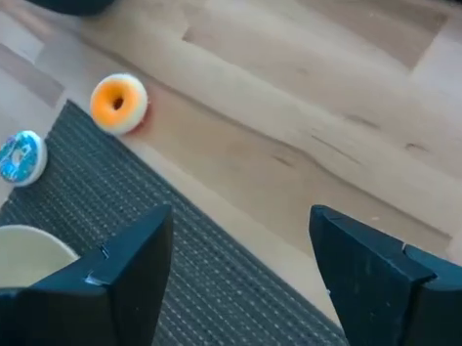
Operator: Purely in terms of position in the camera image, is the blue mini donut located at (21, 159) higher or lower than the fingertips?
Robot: higher
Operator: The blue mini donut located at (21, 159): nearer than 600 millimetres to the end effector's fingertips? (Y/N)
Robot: Y
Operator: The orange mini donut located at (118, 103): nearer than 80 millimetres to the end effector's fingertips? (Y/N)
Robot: N
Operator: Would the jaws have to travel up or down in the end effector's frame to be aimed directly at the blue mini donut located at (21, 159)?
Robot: down
